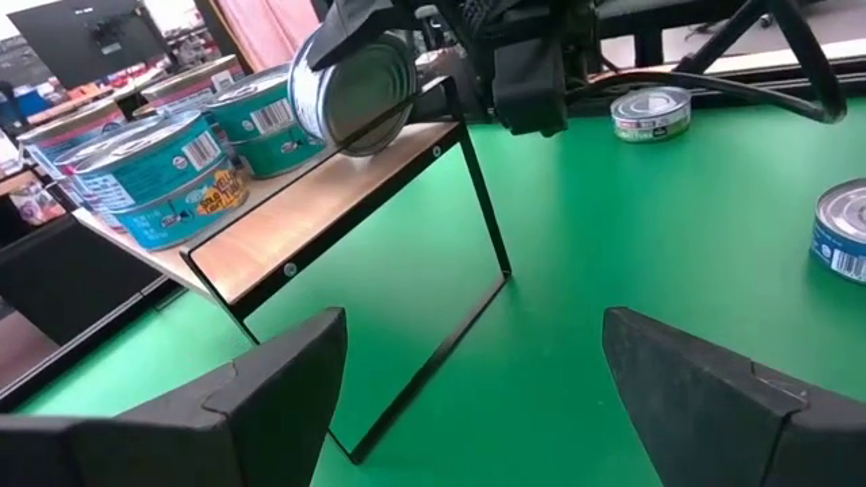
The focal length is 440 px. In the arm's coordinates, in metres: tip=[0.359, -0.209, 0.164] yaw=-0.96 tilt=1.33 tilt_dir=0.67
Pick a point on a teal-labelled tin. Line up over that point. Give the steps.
Teal-labelled tin: at (164, 222)
Going straight down, the gripper lands: below the image
Error right in the image ≈ -0.200 m
Error up in the image ≈ 0.163 m
Image right, in the arm's axes = (cos(yaw), sin(yaw)) = (cos(-0.96), sin(-0.96)) = (0.574, -0.819)
Image up, in the arm's axes = (-sin(yaw), cos(yaw)) = (0.819, 0.574)
Move = error right × image right + error up × image up = -0.200 × (0.574, -0.819) + 0.163 × (0.819, 0.574) = (0.019, 0.257) m
Goal = tip + move = (0.359, -0.209) + (0.019, 0.257) = (0.378, 0.048) m
Distance to move = √(0.019² + 0.257²) = 0.258 m
Lined up already (within 0.02 m)? 0.258 ≥ 0.02, so no
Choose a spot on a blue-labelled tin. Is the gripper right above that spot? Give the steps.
Blue-labelled tin: at (840, 211)
Going straight down, the gripper lands: below the image
Error right in the image ≈ 0.227 m
Error up in the image ≈ 0.166 m
Image right, in the arm's axes = (cos(yaw), sin(yaw)) = (cos(-0.96), sin(-0.96)) = (0.574, -0.819)
Image up, in the arm's axes = (-sin(yaw), cos(yaw)) = (0.819, 0.574)
Move = error right × image right + error up × image up = 0.227 × (0.574, -0.819) + 0.166 × (0.819, 0.574) = (0.266, -0.091) m
Goal = tip + move = (0.359, -0.209) + (0.266, -0.091) = (0.625, -0.300) m
Distance to move = √(0.266² + (-0.091)²) = 0.281 m
Lined up (within 0.02 m)? 0.281 ≥ 0.02, so no
